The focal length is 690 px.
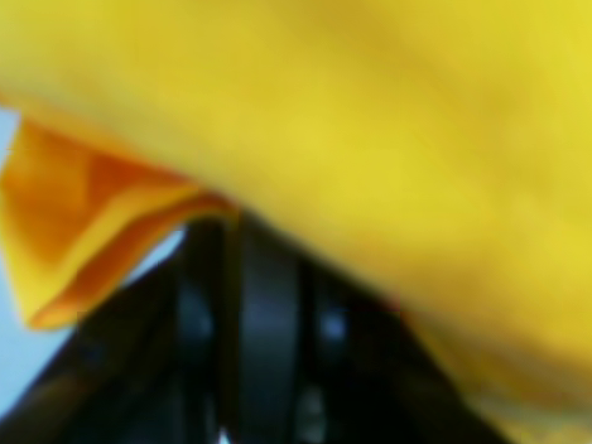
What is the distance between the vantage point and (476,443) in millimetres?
72

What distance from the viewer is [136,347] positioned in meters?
0.08

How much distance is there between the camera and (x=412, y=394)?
79mm

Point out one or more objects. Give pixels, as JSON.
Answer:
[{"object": "cloth", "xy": [568, 81]}]

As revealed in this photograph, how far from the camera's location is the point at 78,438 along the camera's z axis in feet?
0.22

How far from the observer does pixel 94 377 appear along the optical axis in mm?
77

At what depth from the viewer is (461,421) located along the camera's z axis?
0.07 metres

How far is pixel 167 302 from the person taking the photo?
3.67 inches
